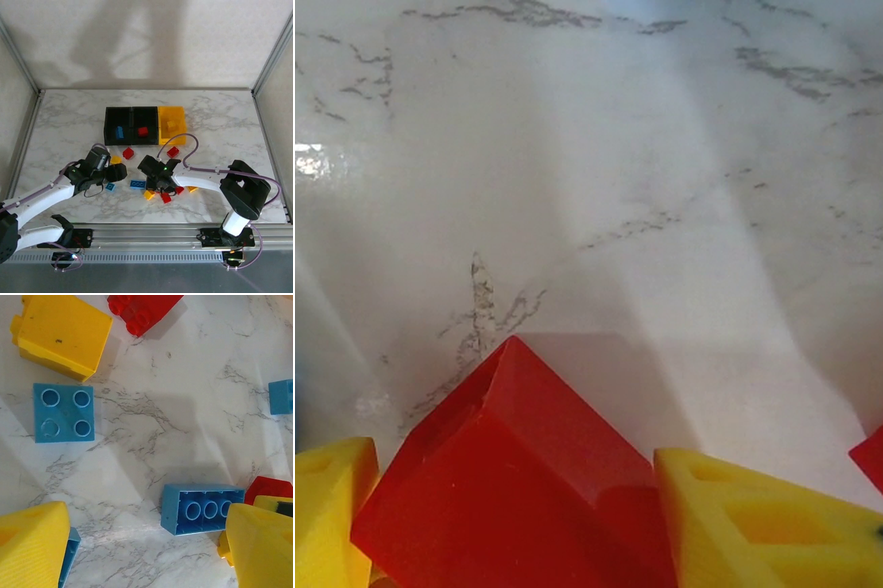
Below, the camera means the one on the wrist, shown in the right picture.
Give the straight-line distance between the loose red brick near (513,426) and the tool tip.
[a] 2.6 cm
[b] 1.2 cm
[a] 2.6 cm
